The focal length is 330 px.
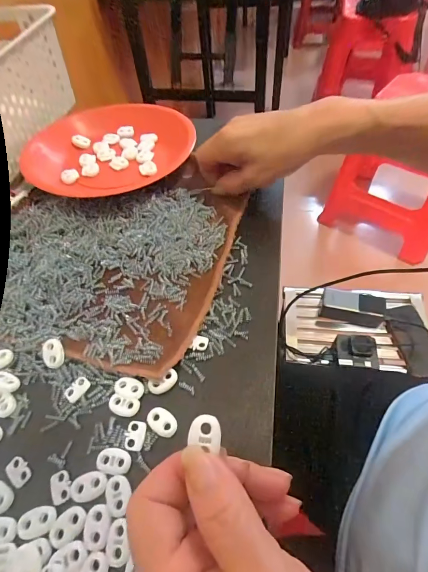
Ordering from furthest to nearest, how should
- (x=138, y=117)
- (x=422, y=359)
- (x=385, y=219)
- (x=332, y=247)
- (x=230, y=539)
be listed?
(x=332, y=247), (x=385, y=219), (x=422, y=359), (x=138, y=117), (x=230, y=539)

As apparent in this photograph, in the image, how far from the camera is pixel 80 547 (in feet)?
0.635

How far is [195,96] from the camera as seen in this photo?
103.6cm

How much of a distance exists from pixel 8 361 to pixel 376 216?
3.890 feet

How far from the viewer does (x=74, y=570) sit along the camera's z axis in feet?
0.614

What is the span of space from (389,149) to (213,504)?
306mm

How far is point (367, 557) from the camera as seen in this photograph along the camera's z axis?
0.246 meters

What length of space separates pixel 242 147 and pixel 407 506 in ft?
1.023

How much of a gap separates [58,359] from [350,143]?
30.0cm

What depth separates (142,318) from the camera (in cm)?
27.9

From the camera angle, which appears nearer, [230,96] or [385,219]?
[230,96]

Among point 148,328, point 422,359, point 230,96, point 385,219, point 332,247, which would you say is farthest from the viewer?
point 332,247

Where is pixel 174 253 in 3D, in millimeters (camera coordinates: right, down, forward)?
(-37, -30, 311)

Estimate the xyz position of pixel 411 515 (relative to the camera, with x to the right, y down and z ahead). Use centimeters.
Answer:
(14.0, 16.1, 23.5)

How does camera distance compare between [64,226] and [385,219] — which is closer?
[64,226]

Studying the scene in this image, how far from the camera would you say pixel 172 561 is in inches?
4.83

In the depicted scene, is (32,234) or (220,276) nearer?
(220,276)

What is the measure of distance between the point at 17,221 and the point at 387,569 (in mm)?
433

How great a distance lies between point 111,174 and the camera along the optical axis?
39.0 cm

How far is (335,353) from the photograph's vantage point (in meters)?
0.698

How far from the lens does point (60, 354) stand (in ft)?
0.847

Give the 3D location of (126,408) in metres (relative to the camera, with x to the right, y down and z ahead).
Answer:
(-0.062, 0.087, 0.237)

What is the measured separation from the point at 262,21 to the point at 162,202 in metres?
0.865
